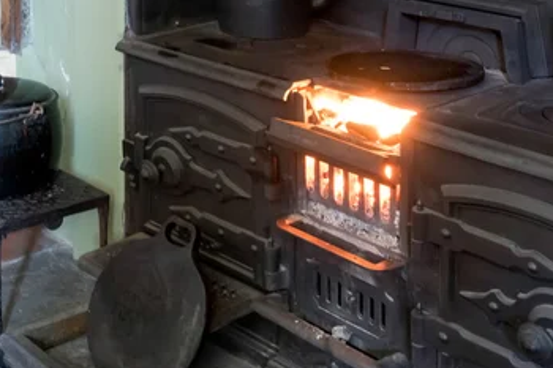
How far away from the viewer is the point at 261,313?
6.79ft

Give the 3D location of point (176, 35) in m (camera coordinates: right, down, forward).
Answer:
(-0.23, -0.34, 2.41)

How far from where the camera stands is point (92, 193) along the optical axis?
2492 mm

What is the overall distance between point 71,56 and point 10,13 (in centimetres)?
40

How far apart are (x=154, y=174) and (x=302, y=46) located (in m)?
0.44

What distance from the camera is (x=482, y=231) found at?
1.68 metres

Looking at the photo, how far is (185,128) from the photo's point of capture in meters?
2.24

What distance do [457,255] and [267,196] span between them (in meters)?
0.46

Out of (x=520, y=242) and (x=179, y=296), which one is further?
(x=179, y=296)

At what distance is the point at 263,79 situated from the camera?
2.03 m

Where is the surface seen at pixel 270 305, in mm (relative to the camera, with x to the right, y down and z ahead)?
(-11, 243, 2071)

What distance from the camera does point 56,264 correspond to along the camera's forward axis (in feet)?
9.11

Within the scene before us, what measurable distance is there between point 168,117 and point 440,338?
841 millimetres

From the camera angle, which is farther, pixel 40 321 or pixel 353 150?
pixel 40 321

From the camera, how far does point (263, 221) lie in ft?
6.92

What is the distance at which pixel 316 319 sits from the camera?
6.66ft

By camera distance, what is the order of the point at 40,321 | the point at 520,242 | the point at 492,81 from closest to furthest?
1. the point at 520,242
2. the point at 492,81
3. the point at 40,321

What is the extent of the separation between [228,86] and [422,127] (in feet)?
1.69

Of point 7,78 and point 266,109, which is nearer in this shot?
point 266,109

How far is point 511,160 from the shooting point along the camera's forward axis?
5.26 feet

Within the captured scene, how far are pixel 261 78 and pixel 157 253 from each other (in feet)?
1.40

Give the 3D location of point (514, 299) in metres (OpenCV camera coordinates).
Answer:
(0.37, 0.18, 1.66)

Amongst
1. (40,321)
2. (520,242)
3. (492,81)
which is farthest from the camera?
(40,321)
